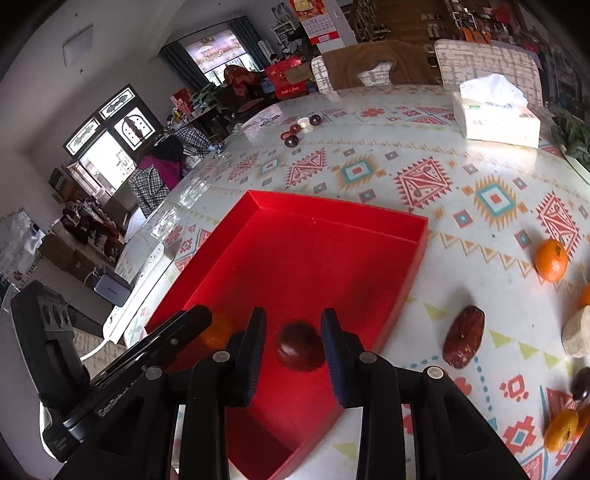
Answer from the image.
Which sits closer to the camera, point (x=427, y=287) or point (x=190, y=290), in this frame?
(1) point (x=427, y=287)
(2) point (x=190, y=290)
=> 1
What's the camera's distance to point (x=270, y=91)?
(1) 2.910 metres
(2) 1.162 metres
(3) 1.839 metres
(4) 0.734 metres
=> 1
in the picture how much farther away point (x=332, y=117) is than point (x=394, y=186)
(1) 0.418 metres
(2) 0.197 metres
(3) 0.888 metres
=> 2
